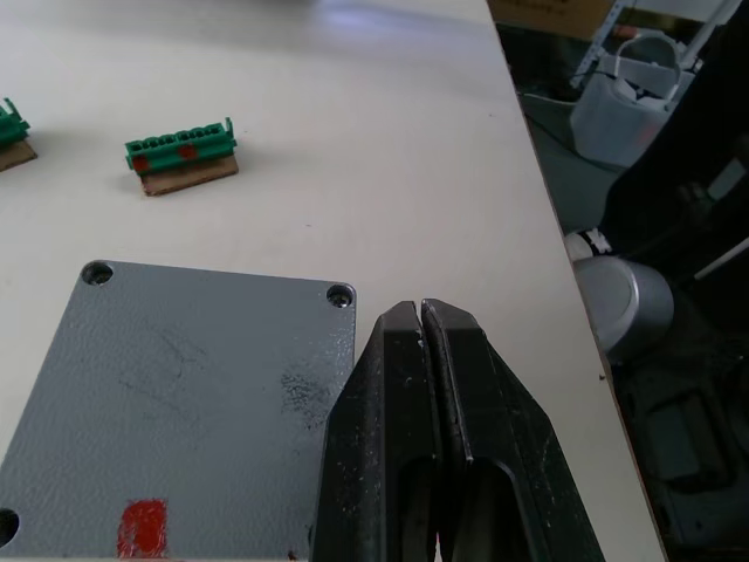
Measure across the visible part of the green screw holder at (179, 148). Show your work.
Actual span ≈ 4.7 cm
Opposite edges: (128, 161), (233, 135)
Span in pixels = √((233 - 128)² + (161 - 135)²) = 108 px
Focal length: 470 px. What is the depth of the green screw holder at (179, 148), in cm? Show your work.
Depth = focal length × actual span / span in pixels = 470 × 4.7 / 108 = 20.5 cm
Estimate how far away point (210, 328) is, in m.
0.11
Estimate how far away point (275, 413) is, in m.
0.10
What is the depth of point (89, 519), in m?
0.09
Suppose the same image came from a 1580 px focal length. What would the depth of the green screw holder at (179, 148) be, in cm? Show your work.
Depth = focal length × actual span / span in pixels = 1580 × 4.7 / 108 = 68.8 cm
